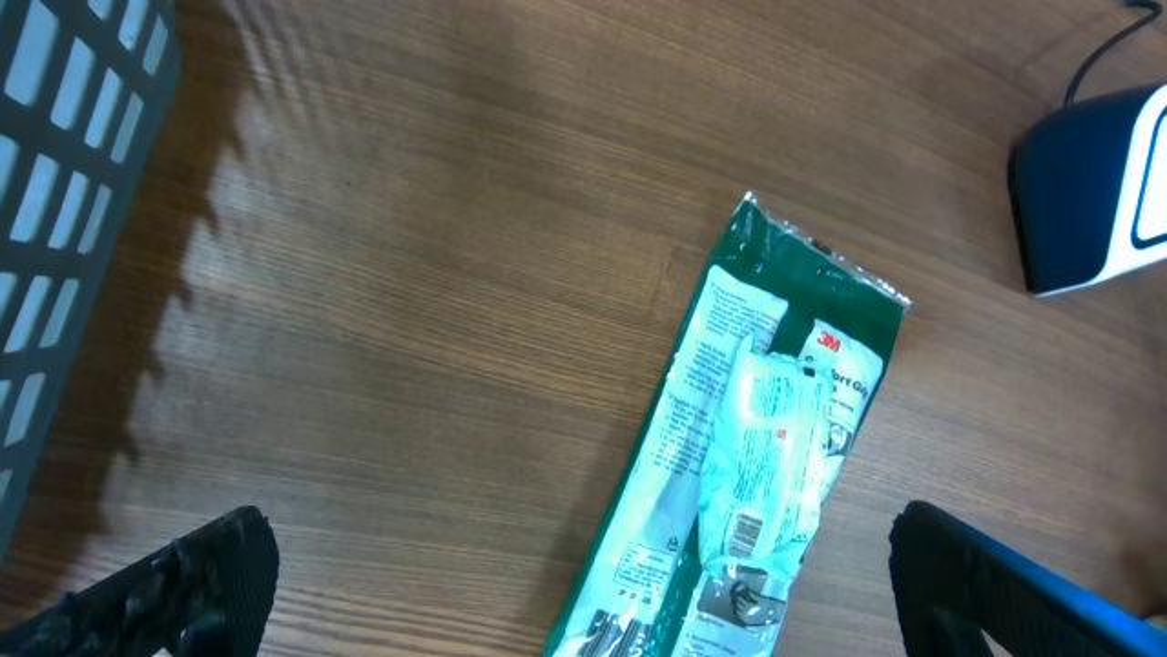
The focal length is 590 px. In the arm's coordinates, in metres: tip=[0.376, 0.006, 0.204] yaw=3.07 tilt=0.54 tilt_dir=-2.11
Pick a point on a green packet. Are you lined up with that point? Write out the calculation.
Green packet: pixel (788, 298)
Where the gripper would land: (473, 403)
Offset right in the picture ≈ 0.176 m
Offset up in the picture ≈ 0.058 m
Picture right, in the arm's axes = (cos(yaw), sin(yaw)) = (cos(3.07), sin(3.07)) = (-0.997, 0.072)
Picture up, in the arm's axes = (-sin(yaw), cos(yaw)) = (-0.072, -0.997)
Move = offset right × picture right + offset up × picture up = 0.176 × (-0.997, 0.072) + 0.058 × (-0.072, -0.997) = (-0.180, -0.045) m
New position = tip + move = (0.376, 0.006) + (-0.180, -0.045) = (0.196, -0.039) m
Length of the move = √((-0.180)² + (-0.045)²) = 0.186 m
Lined up (within 0.02 m)? 0.186 ≥ 0.02, so no
